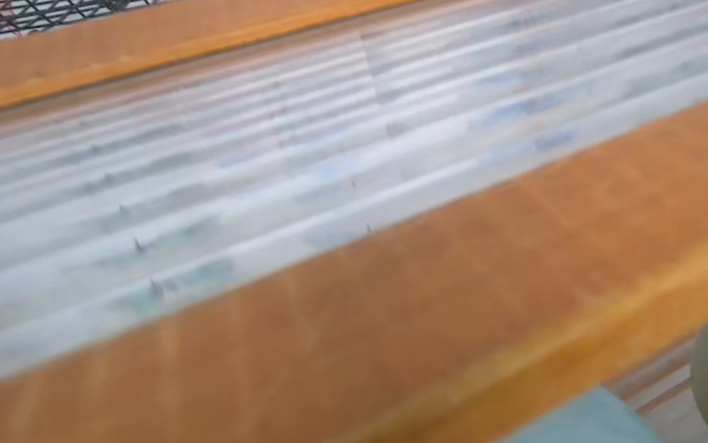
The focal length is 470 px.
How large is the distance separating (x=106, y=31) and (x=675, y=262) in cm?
11.0

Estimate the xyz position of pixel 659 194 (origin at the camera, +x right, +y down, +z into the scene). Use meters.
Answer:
(0.030, -0.002, 0.042)

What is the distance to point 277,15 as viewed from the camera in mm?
102

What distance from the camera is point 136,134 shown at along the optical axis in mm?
84

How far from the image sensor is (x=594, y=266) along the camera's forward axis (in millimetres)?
38

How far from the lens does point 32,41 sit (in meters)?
0.107

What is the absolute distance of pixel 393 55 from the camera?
0.090 meters

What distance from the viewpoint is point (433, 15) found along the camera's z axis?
0.099m

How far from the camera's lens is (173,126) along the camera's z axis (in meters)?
0.084

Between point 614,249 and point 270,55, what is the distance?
78mm

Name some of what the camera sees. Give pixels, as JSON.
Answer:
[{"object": "shelf", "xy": [413, 305]}]

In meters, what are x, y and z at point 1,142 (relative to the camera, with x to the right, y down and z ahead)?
(-0.056, -0.012, 0.089)

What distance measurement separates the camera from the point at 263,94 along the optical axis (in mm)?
87
